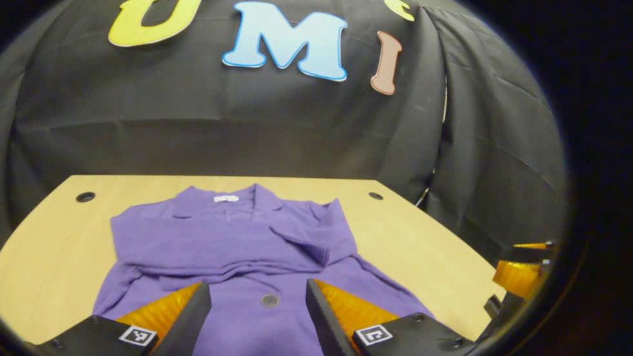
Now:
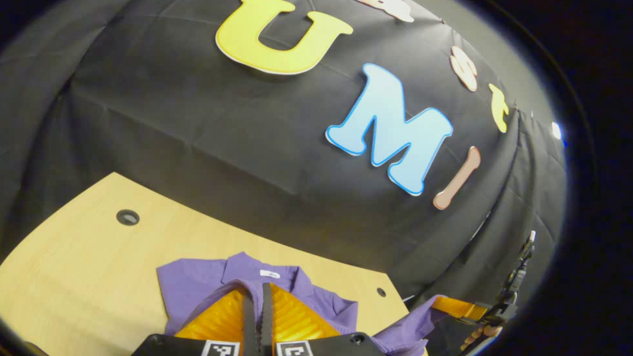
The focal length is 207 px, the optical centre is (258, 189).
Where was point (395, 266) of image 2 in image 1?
[380, 169]
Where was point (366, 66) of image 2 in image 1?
[236, 5]
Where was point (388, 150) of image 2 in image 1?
[288, 52]
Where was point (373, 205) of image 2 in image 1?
[308, 108]
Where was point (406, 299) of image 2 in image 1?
[418, 203]
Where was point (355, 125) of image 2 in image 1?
[246, 45]
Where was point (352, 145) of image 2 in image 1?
[251, 60]
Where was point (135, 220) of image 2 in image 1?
[91, 197]
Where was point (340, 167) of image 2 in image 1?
[251, 81]
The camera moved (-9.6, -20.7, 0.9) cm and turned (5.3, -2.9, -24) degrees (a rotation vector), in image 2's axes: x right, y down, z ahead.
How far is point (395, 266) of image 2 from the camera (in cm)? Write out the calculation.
Match in image 1: (380, 169)
Lens distortion: too large to triangulate
Depth by eye ≈ 77.2 cm
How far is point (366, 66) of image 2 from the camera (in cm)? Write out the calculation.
Match in image 1: (236, 5)
Lens distortion: too large to triangulate
Depth by eye ≈ 44.4 cm
